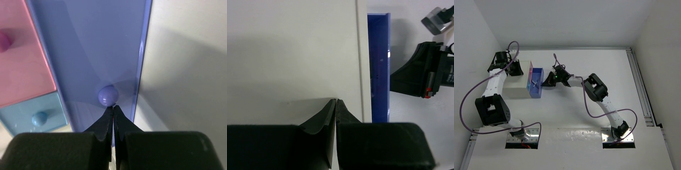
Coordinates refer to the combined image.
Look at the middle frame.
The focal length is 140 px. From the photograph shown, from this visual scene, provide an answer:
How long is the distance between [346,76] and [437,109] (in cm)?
35.5

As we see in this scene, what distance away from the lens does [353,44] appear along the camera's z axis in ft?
0.472

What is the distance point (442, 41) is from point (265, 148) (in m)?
0.289

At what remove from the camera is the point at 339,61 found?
0.144m

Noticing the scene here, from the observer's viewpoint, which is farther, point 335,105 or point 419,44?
point 419,44

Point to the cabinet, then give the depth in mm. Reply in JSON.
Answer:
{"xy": [291, 53], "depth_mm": 133}

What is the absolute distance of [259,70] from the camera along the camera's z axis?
13.0cm

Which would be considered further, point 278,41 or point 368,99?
point 368,99

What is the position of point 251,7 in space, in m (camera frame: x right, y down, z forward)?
(-0.081, -0.069, 0.122)

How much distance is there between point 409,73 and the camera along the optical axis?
26.3cm

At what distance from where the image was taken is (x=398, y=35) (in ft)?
1.043

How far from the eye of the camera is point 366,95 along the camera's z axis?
155 mm

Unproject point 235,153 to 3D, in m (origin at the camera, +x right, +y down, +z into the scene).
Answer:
(-0.023, 0.015, 0.030)

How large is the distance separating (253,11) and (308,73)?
0.236ft

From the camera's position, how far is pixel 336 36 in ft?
0.457

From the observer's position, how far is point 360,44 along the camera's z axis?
5.69 inches

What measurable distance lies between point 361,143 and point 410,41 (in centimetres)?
35.5

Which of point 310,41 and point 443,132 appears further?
point 443,132
